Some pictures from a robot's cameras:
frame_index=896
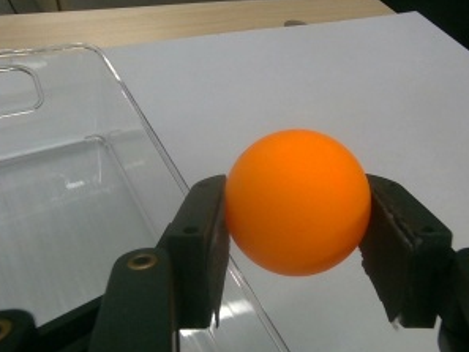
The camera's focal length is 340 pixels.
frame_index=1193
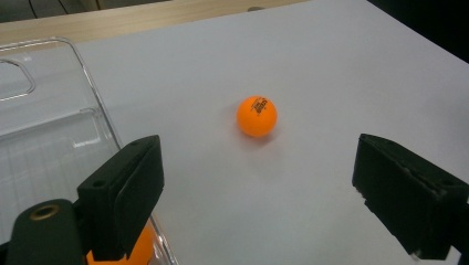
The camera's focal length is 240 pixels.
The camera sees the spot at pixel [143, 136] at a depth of 23 cm.
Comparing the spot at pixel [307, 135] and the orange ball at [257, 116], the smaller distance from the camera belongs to the orange ball at [257, 116].
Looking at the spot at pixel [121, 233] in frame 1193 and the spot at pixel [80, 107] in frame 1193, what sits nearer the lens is the spot at pixel [121, 233] in frame 1193.
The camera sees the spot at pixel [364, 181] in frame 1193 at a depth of 8 cm.
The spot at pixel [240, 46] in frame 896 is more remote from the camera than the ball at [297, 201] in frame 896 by 31 cm.
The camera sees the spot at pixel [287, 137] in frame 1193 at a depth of 26 cm.
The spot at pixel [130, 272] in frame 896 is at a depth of 7 cm.
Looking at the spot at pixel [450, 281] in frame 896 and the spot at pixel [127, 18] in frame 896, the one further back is the spot at pixel [127, 18] in frame 896.
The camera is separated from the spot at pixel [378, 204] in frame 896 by 8 cm.
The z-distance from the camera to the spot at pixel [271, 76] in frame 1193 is 31 cm.
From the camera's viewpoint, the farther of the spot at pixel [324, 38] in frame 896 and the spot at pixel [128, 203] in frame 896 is the spot at pixel [324, 38] in frame 896.
